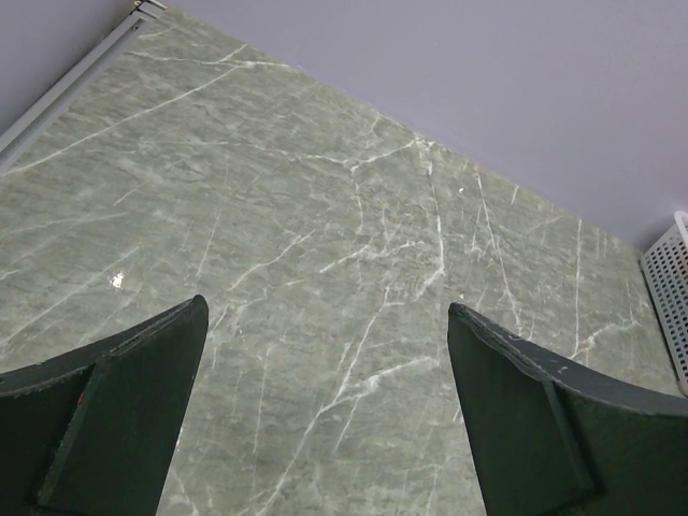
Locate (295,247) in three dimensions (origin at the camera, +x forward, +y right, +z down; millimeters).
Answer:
(472, -53, -14)

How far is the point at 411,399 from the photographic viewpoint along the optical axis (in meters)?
0.44

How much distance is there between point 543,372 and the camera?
0.278 ft

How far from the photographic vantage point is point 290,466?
0.35 m

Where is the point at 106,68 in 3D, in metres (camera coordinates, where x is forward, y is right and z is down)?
(0.489, -0.277, -0.226)

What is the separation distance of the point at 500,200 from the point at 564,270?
153 millimetres

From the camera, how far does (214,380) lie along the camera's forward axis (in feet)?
1.20

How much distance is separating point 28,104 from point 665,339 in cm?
95.1

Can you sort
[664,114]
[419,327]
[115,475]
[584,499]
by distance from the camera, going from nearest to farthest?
[584,499] < [115,475] < [419,327] < [664,114]

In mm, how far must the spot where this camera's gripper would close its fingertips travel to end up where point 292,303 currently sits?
290

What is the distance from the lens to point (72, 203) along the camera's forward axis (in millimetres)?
389

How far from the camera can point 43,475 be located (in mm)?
70

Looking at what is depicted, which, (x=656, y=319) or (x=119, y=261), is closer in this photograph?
(x=119, y=261)

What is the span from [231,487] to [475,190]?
1.806 feet

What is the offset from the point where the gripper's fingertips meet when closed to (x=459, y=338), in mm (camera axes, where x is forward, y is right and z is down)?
(-15, 43, 7)

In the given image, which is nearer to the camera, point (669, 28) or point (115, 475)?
point (115, 475)

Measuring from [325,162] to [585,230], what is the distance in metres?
0.52

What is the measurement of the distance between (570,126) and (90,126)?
65.9 cm

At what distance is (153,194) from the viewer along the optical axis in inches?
16.93

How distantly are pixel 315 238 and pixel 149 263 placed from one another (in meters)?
0.18

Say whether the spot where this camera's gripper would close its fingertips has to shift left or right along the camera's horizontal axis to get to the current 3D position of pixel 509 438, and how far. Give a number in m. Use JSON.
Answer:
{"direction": "right", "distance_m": 0.044}

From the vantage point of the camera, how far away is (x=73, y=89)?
45.5 cm

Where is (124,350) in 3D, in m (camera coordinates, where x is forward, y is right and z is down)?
(0.096, -0.050, 0.021)

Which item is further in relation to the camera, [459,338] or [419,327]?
[419,327]

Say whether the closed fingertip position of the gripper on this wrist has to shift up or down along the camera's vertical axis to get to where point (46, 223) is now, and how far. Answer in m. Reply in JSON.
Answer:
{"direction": "up", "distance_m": 0.051}

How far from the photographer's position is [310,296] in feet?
1.47

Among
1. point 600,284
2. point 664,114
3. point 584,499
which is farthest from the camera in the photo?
point 600,284
